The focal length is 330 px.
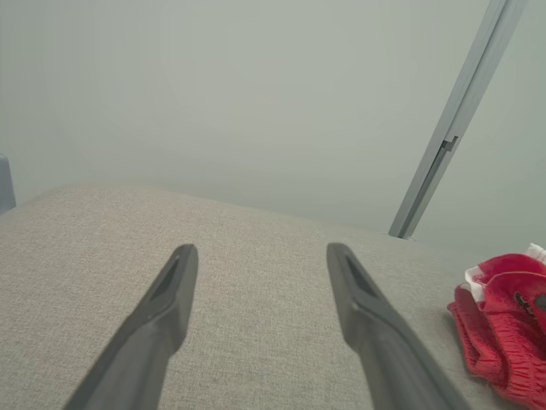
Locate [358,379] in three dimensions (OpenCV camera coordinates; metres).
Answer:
(0.064, 0.131, 0.235)

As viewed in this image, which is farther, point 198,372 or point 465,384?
point 465,384

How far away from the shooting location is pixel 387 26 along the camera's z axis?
639 mm

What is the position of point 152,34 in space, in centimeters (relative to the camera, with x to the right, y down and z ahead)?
(-23.3, -32.8, 64.2)

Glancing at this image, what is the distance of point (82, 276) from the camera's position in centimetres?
27.8

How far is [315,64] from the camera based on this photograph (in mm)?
666

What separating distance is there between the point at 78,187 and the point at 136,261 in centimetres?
22.3

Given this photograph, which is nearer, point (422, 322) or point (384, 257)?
point (422, 322)

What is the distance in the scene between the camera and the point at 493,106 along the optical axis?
2.305 ft

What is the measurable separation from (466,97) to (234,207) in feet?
1.847

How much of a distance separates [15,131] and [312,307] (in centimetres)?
79.8

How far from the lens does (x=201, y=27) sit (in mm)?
639

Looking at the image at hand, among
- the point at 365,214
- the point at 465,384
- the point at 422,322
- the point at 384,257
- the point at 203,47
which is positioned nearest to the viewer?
the point at 465,384

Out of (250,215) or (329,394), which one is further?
(250,215)

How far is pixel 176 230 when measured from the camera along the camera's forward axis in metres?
0.378

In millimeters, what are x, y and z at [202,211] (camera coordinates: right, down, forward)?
(-97, 8, 448)

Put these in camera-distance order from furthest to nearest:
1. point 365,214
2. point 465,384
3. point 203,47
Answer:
point 365,214
point 203,47
point 465,384

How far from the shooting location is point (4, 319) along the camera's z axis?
22.3 centimetres

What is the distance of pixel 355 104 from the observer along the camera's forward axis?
69.8 centimetres

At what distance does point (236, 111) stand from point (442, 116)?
0.440m

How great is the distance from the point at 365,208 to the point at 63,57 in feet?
2.388

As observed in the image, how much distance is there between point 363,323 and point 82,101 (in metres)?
0.791

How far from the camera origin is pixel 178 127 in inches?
28.24
